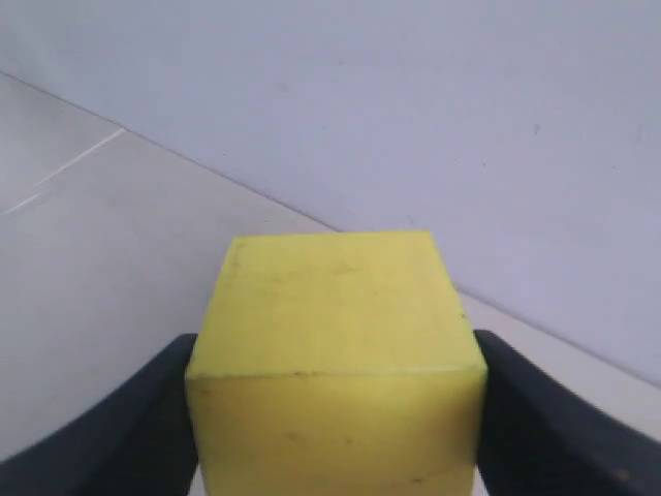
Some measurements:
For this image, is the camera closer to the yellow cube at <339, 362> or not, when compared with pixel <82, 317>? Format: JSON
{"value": true}
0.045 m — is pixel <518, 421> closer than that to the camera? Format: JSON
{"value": false}
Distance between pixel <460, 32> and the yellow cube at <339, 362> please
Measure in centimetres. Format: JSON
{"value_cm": 14.7}
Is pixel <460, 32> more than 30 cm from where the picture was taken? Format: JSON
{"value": false}
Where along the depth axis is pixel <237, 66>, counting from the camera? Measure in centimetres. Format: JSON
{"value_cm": 35.5}
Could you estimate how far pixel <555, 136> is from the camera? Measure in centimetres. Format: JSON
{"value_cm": 19.2}
